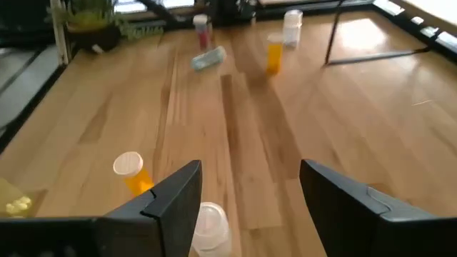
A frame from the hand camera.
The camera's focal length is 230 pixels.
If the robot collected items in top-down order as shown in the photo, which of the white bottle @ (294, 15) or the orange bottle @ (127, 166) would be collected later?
the orange bottle
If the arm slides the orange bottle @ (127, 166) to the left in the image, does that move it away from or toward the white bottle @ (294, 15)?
away from
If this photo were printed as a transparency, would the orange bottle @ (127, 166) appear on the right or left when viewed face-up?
left
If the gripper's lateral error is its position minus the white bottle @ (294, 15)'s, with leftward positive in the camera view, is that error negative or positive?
positive
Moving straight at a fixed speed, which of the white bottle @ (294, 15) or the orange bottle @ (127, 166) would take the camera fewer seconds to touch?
the orange bottle
